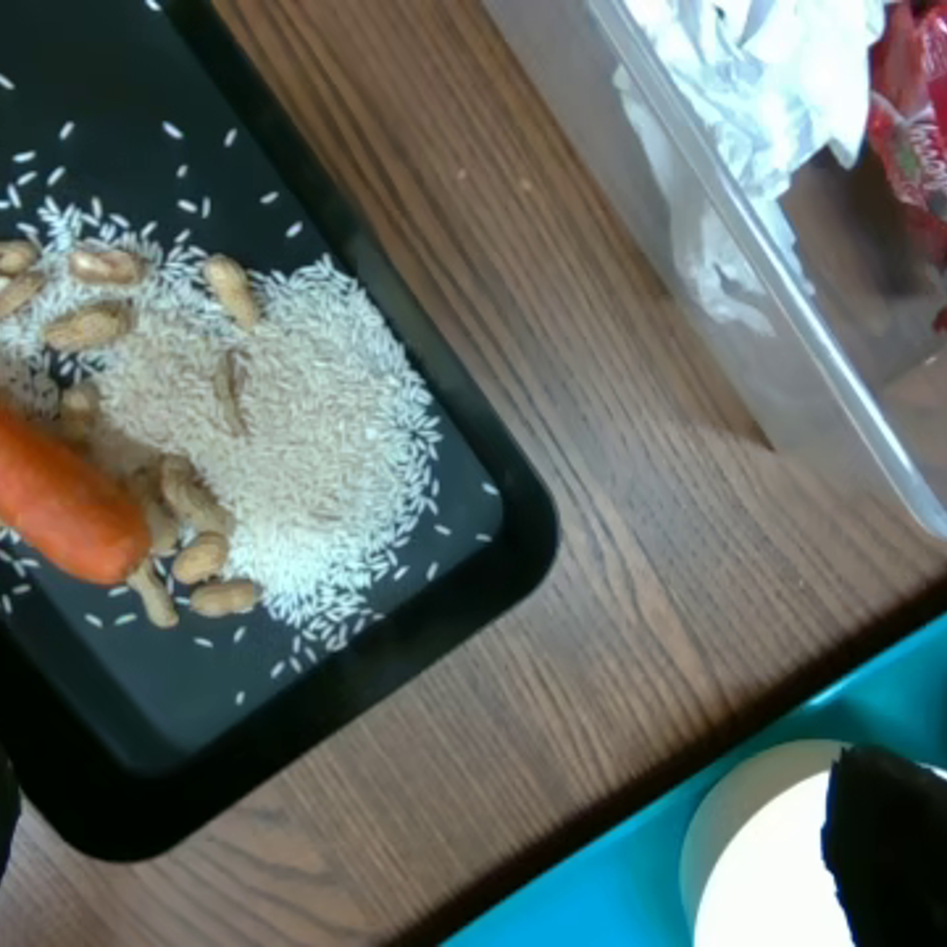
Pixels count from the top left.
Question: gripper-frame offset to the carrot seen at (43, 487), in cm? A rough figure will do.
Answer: 11 centimeters to the left; 4 centimeters down; 16 centimeters forward

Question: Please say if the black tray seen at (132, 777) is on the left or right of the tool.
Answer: left

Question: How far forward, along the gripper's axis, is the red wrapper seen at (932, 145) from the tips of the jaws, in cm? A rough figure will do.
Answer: 20 centimeters

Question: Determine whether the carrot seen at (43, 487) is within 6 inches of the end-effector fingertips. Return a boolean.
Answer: false

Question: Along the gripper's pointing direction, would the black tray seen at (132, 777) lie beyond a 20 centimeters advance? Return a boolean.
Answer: false

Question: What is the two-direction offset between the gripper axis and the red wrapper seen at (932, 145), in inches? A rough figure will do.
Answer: 6 inches to the right; 2 inches up

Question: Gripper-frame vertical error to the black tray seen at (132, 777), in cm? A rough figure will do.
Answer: 16 centimeters down

